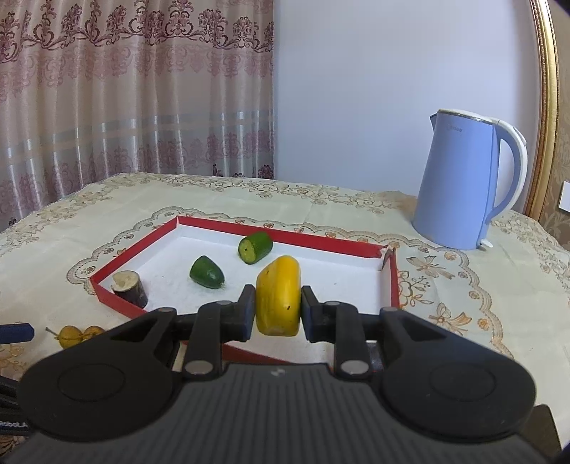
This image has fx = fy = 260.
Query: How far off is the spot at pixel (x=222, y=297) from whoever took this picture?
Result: about 28.3 centimeters
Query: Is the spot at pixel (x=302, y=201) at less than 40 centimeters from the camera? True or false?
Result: false
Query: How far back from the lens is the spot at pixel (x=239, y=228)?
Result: about 37.4 centimeters
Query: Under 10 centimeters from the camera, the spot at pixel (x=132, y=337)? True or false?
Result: true
